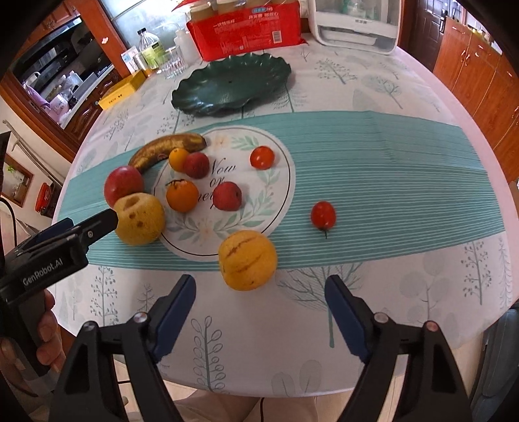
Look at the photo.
- Pushing the small orange fruit @ x=182, y=194 in a straight line until it touches the cherry tomato @ x=262, y=157: which way does the small orange fruit @ x=182, y=194 travel in the camera's view, left or right?
- right
- After a left-right flip of the image, is the small orange fruit @ x=182, y=194 to the left or right of the cherry tomato @ x=262, y=157?
- right
